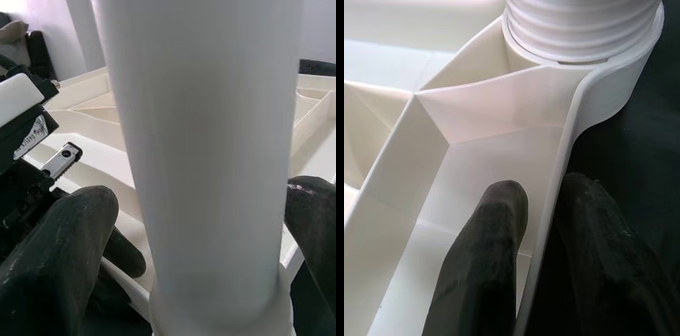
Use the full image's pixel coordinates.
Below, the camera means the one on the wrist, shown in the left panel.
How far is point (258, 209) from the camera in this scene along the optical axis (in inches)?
2.38

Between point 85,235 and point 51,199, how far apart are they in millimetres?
103

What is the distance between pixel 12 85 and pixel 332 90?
0.359 metres

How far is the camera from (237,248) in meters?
0.064

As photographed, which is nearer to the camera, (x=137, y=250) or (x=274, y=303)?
(x=274, y=303)

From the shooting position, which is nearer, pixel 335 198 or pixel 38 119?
pixel 335 198

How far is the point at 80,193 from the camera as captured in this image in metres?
0.086

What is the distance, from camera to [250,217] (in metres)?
0.061

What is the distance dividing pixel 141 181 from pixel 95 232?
0.080 feet

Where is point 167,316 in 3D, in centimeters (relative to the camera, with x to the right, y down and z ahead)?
(0.0, 4.3, 8.1)

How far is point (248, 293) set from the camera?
7.0cm

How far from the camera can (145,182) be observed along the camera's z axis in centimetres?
6.3

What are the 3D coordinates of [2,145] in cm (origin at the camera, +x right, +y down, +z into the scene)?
(-6.6, -0.9, 11.3)

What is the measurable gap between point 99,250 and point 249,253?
1.67 inches

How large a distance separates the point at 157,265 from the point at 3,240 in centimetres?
10.4

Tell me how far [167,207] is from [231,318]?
3.6 cm

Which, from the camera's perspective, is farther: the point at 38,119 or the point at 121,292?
the point at 121,292

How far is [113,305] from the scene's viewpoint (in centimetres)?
16.7

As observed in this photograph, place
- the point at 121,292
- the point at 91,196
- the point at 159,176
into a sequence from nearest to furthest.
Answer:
1. the point at 159,176
2. the point at 91,196
3. the point at 121,292

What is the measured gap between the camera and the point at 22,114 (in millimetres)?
118

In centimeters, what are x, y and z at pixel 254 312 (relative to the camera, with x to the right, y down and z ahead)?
(2.3, 3.8, 7.3)

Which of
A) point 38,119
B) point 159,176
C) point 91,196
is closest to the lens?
point 159,176

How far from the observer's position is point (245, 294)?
70mm
